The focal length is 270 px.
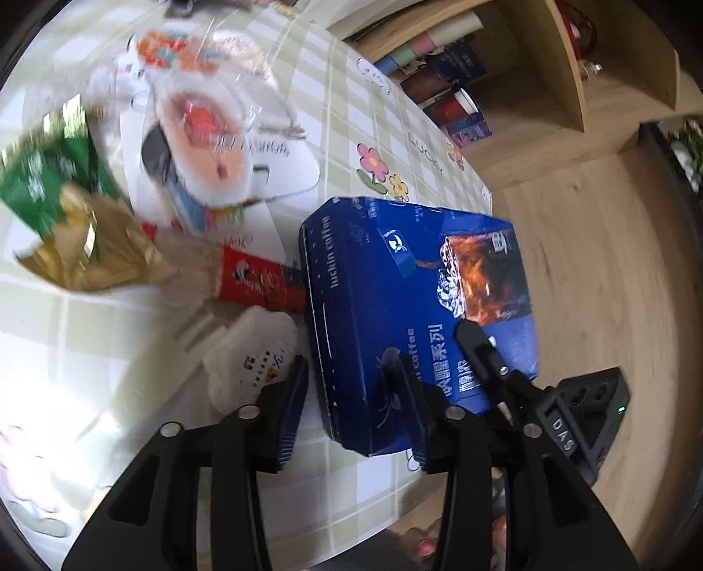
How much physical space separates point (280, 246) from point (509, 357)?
0.166m

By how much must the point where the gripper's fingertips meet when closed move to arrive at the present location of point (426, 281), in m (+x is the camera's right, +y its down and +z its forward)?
(0.043, -0.041, 0.016)

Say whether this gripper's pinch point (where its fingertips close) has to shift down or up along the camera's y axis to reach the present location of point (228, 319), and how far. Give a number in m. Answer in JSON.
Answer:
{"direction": "up", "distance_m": 0.023}

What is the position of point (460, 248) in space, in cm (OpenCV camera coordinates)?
(7.2, -2.8, 16.4)

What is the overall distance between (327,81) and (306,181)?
0.148 metres

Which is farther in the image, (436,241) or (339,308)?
(436,241)

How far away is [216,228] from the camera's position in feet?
0.361

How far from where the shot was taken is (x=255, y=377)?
0.335ft

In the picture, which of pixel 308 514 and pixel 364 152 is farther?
pixel 364 152

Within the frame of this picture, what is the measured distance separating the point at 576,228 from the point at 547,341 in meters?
0.304

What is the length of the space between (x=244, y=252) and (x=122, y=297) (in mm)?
63

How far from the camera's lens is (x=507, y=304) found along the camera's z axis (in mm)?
169

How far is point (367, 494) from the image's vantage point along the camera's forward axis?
0.145 metres

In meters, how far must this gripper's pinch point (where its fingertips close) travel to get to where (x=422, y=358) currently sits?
0.041

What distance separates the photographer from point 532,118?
48.4 centimetres

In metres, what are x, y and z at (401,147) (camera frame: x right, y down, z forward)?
(0.063, -0.173, 0.287)

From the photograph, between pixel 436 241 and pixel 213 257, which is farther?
pixel 436 241

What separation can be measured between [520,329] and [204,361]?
198mm

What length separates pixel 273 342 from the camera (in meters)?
0.111

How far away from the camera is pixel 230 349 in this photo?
99 mm

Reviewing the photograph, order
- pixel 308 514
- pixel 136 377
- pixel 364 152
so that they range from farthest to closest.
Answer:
pixel 364 152, pixel 308 514, pixel 136 377

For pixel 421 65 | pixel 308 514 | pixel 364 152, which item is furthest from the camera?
pixel 421 65

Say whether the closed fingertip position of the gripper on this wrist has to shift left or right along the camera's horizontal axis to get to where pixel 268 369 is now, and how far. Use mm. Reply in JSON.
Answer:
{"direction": "left", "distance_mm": 34}

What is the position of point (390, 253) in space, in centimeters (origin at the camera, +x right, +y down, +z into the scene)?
(2.1, -2.0, 13.6)

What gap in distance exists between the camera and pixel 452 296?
0.156 meters

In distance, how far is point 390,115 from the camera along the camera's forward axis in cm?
29.3

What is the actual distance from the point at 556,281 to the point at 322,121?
656 millimetres
